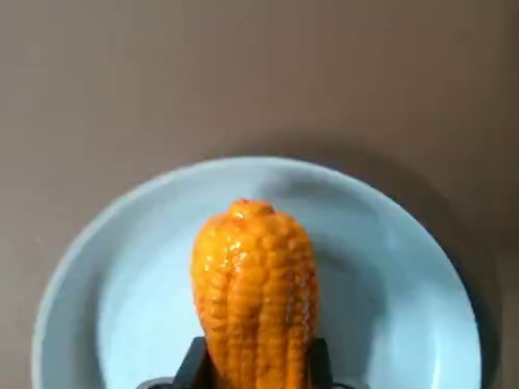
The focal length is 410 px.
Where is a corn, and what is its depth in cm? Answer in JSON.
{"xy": [253, 261], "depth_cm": 12.1}
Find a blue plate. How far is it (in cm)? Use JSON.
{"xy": [118, 322], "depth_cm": 18.4}
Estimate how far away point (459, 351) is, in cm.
17.6
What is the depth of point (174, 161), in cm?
17.6
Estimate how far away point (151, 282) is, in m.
0.18
